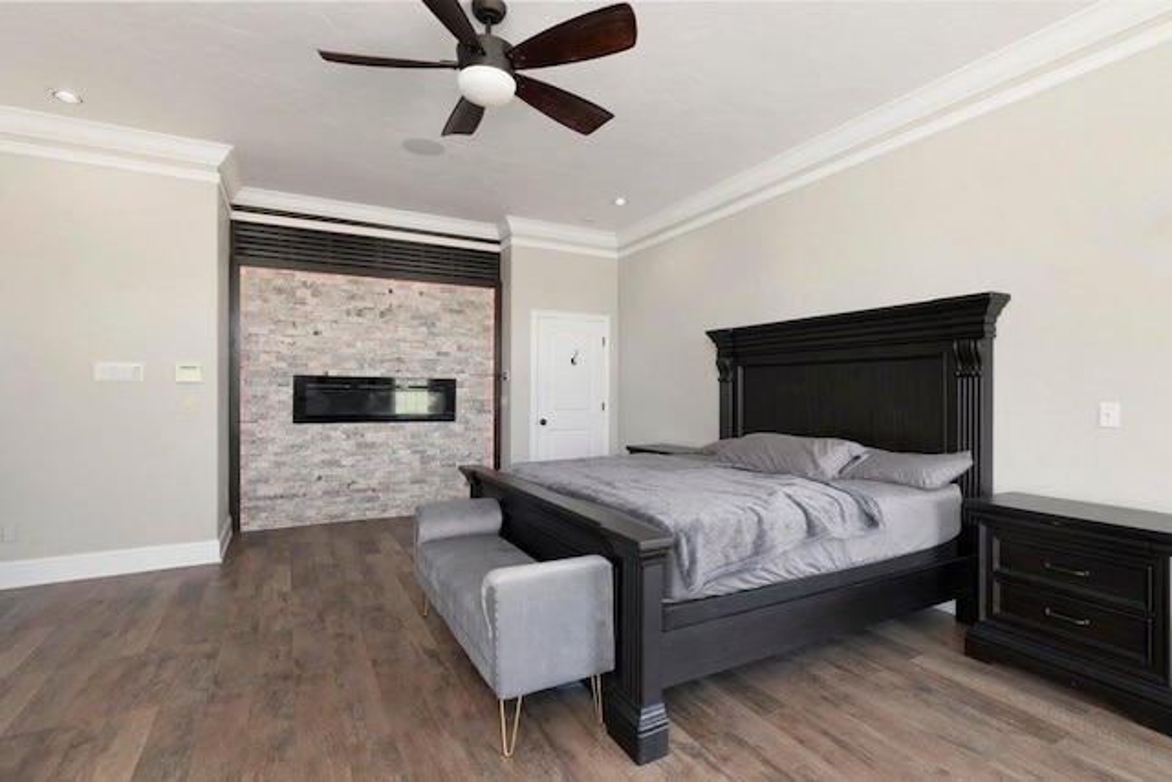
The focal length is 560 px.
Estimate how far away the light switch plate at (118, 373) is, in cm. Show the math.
Edges: (93, 371), (143, 372)
Physical size ≈ 34.0 cm
Apparent size = sqrt((143 - 93)^2 + (372 - 371)^2) = 50 px
Depth = focal length * physical size / apparent size = 560 * 34.0 / 50 = 380.8 cm
